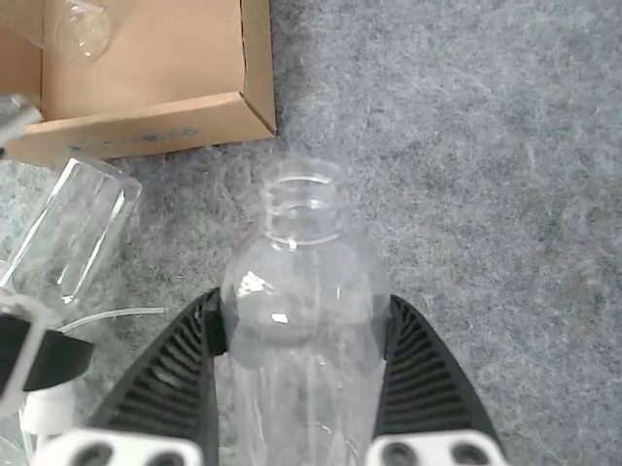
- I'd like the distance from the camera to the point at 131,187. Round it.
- Approximately 27 cm.
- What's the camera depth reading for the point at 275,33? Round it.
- Estimated at 27 cm.
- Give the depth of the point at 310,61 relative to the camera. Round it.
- The depth is 26 cm.
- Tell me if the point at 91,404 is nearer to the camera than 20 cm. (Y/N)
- N
